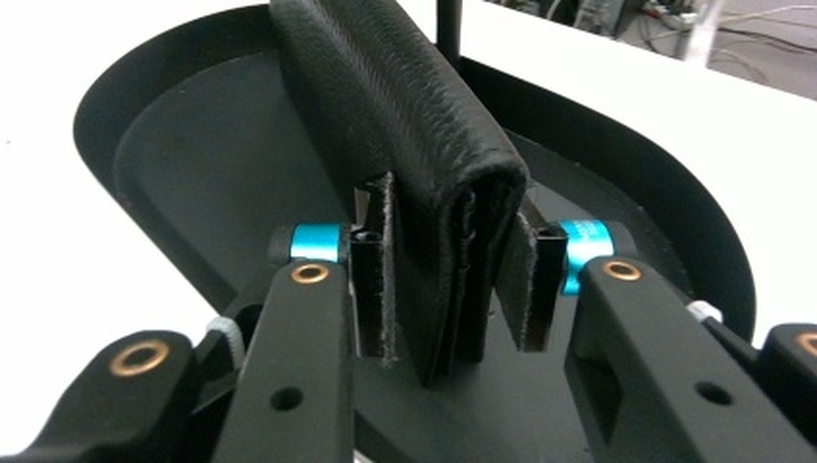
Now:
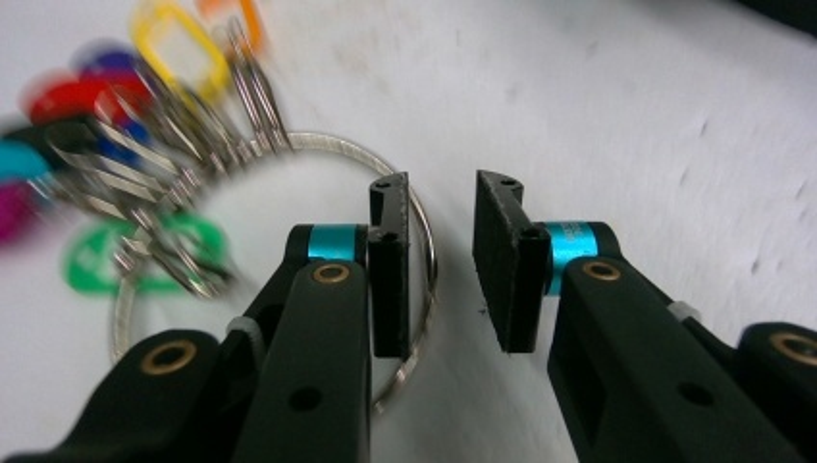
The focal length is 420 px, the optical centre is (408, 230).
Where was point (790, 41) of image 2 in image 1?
out of view
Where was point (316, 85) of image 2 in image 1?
out of view
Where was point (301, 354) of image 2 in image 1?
on the gripper
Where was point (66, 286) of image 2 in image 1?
out of view
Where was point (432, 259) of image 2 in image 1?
moved
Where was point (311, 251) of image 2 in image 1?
on the gripper
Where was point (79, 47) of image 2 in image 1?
out of view
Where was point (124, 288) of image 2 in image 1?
out of view
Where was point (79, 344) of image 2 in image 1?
out of view
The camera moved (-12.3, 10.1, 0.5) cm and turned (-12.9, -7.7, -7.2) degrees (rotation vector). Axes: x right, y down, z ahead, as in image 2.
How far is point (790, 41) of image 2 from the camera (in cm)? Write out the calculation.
In image 1: out of view, so can't triangulate
Estimated depth ≈ 13.2 cm
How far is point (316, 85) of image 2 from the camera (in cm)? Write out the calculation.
In image 1: out of view, so can't triangulate
Estimated depth ≈ 14.3 cm
